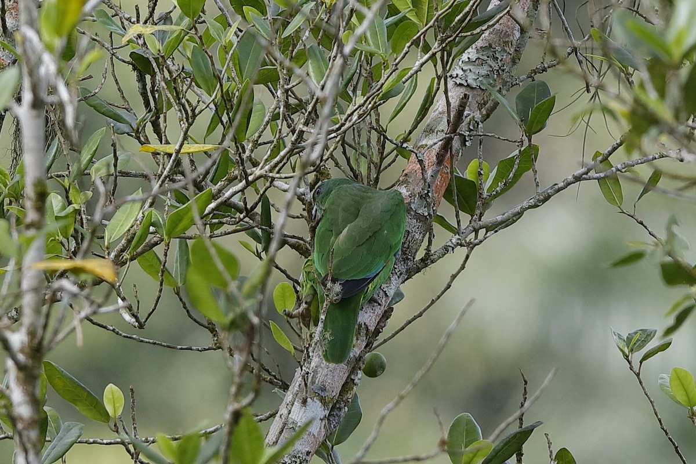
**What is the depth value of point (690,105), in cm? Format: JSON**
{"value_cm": 87}

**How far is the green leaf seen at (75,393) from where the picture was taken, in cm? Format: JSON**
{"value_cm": 119}

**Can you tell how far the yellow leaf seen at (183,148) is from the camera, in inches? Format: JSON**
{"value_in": 48}

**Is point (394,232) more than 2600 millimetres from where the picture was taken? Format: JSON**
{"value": false}

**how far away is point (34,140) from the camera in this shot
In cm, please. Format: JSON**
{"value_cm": 84}

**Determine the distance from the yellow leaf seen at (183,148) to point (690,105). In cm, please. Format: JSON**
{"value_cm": 62}

